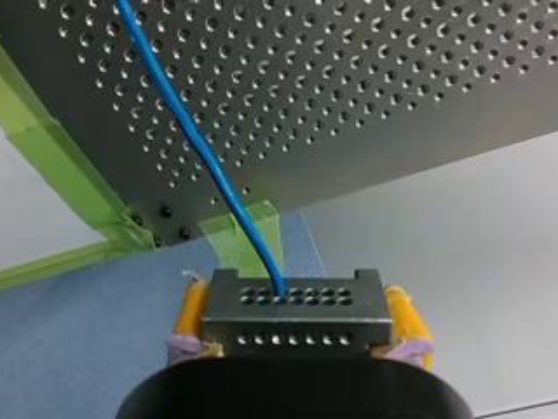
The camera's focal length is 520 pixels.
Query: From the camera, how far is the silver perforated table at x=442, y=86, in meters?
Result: The camera sees the silver perforated table at x=442, y=86 at a depth of 0.382 m.
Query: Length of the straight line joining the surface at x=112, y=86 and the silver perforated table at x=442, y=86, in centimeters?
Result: The 3D distance between the surface at x=112, y=86 and the silver perforated table at x=442, y=86 comes to 23.5 cm.
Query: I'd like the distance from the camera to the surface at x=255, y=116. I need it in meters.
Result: Along the camera's viewing axis, the surface at x=255, y=116 is 0.395 m out.
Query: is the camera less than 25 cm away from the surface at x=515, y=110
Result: no
